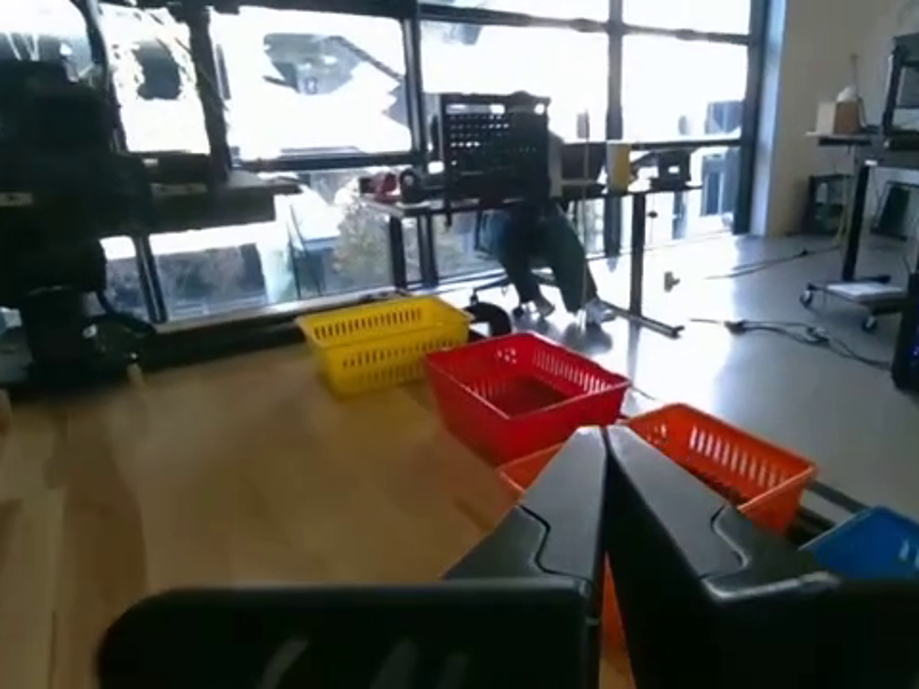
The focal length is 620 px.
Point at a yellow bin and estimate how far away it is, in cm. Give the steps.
Location: (395, 343)
Endpoints: (319, 357), (468, 328)
Size in pixels = sqrt((468 - 319)^2 + (357 - 328)^2) = 152 px
Actual size ≈ 14.4 cm
Distance from the camera = focal length * actual size / size in pixels = 620 * 14.4 / 152 = 58.7 cm
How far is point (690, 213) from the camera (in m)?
5.243
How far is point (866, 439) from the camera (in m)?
2.214
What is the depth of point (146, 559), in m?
0.368
